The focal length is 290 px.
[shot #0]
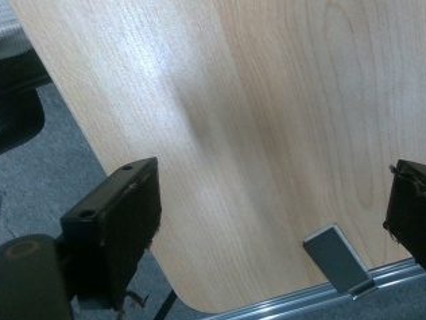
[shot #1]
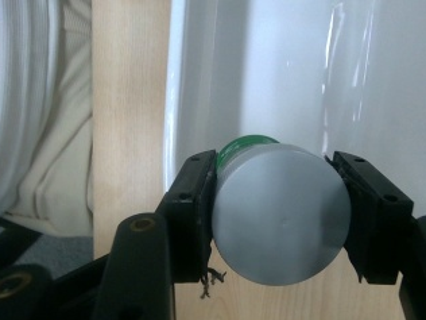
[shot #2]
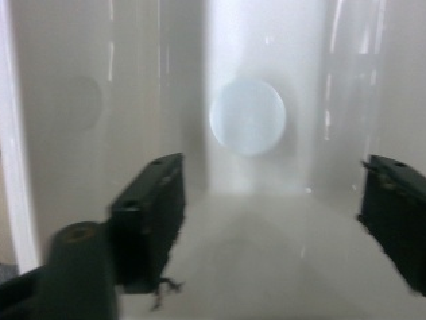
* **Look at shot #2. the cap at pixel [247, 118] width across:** 2.2 inches
